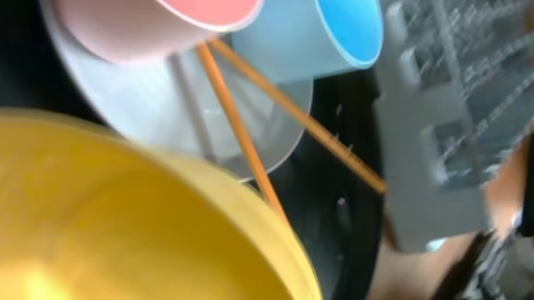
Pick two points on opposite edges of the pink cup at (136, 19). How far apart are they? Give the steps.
Physical span ~ 9.5 cm
Opposite edges: (60, 19), (253, 19)
Apparent span = 253 - 60 = 193 px
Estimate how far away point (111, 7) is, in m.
0.181
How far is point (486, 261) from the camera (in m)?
0.596
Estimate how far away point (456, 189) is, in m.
0.402
